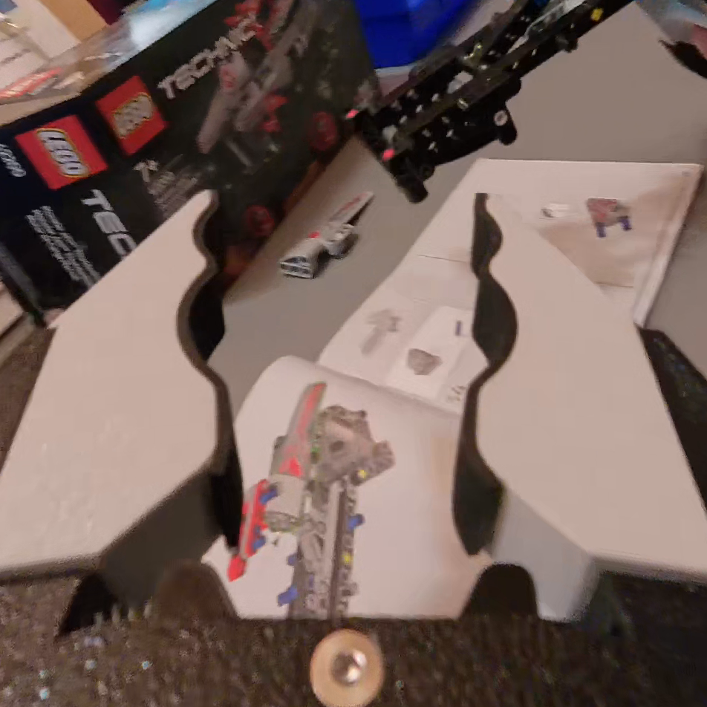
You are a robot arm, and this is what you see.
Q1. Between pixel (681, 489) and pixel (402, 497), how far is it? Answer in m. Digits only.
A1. 0.139

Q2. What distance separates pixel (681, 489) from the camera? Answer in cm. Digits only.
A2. 7.3

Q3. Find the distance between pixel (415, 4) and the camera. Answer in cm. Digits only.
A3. 48.1

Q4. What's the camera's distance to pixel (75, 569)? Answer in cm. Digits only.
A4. 6.6

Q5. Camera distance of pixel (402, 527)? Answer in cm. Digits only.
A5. 20.4

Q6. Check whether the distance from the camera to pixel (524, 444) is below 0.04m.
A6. no

